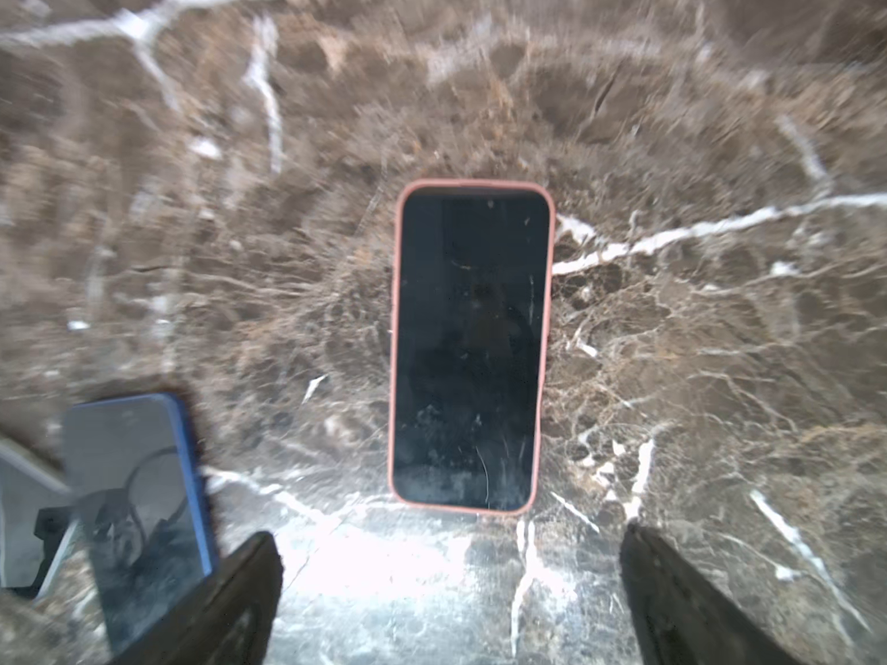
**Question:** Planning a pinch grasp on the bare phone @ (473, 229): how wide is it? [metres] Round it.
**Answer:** 0.07 metres

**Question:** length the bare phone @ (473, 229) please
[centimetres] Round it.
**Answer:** 15 centimetres

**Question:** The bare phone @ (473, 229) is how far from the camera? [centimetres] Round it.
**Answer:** 18 centimetres

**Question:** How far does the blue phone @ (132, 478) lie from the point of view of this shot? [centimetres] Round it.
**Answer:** 20 centimetres

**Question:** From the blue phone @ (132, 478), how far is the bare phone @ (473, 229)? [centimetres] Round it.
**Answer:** 22 centimetres

